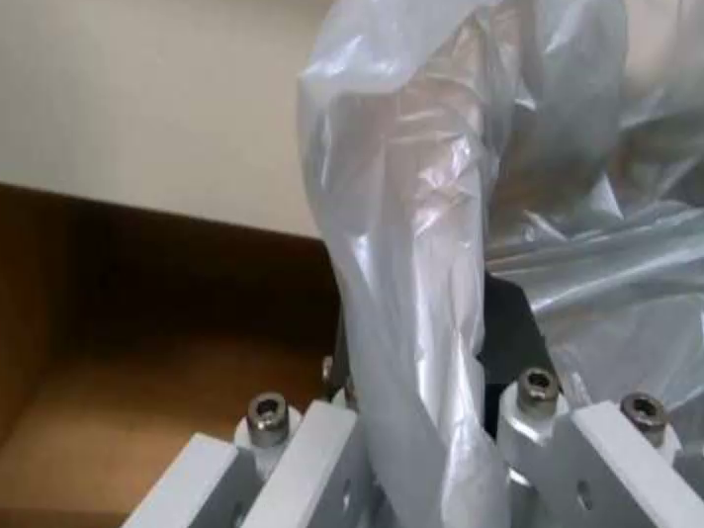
the surface at (244, 183) distance from lens:
12in
the surface at (197, 199) observed depth:
12in
distant one of the surface at (237, 216), the surface at (325, 325):
the surface at (325, 325)
the surface at (75, 117) depth value:
11in
the surface at (105, 420) → the surface at (197, 199) length:
10in
line length the surface at (217, 110) to the surface at (237, 216):
2in
measured depth of the surface at (105, 420):
18in
depth at the surface at (217, 110):
11in
